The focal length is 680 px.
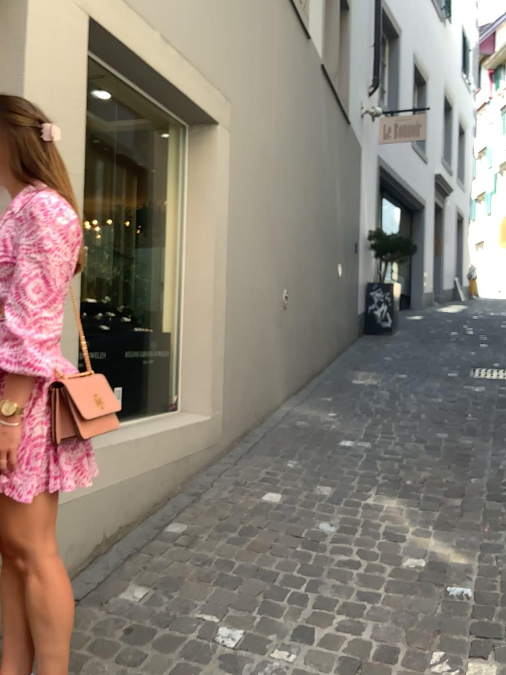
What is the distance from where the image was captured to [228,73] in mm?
4113

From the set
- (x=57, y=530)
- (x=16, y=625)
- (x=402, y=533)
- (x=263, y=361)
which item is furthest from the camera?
(x=263, y=361)

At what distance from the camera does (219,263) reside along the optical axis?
4058 mm

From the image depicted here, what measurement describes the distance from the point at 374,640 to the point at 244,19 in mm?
3700

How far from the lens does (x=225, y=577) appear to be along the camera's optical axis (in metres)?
2.69

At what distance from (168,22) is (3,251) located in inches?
83.2

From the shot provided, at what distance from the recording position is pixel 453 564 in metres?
2.80

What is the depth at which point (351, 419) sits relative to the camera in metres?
4.88

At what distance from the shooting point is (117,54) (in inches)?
121

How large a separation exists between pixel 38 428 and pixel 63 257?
0.44m

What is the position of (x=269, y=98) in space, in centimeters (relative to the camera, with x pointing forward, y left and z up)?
(480, -12, 170)

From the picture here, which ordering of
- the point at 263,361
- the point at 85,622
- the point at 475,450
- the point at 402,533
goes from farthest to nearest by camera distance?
the point at 263,361, the point at 475,450, the point at 402,533, the point at 85,622

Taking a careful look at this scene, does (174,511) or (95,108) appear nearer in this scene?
(174,511)

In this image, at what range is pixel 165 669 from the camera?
2.14 metres

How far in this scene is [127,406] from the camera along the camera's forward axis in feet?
14.0

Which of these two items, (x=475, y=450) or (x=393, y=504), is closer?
(x=393, y=504)

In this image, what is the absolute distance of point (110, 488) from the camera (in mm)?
2929

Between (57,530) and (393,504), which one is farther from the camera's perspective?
(393,504)

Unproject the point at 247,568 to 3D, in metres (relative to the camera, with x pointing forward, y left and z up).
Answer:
(2.77, 0.02, -0.92)

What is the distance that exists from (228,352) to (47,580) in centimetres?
257

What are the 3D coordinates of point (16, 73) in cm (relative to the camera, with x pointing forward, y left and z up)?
(230, 81, 91)

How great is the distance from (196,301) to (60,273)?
230 centimetres

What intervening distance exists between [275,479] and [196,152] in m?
1.94
